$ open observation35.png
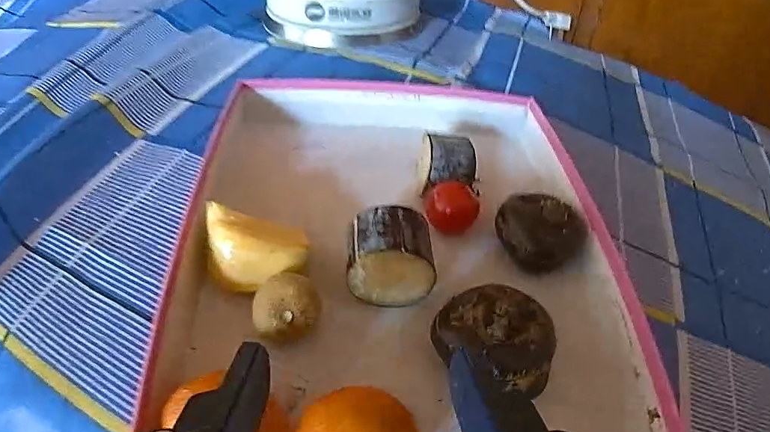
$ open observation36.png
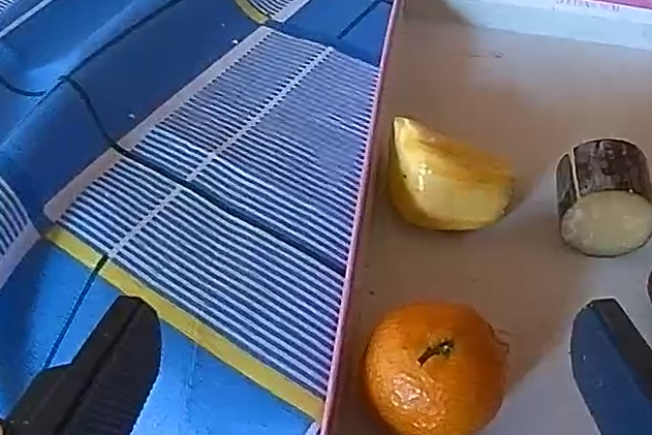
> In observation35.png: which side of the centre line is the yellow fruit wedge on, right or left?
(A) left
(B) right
(A)
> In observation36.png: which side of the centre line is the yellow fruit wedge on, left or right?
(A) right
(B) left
(A)
